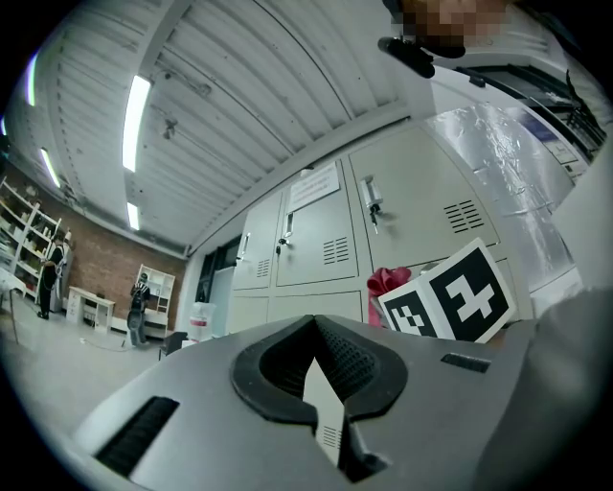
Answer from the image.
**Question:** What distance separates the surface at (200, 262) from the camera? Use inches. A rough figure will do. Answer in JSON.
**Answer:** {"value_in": 132}

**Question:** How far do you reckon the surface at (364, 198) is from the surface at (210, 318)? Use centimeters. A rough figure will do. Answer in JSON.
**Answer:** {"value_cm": 189}

